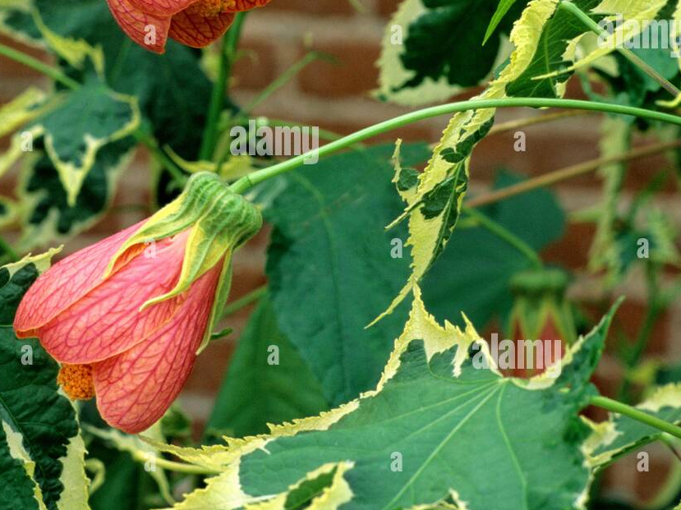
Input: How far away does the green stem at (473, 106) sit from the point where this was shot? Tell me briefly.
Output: 33.6 cm from the camera.
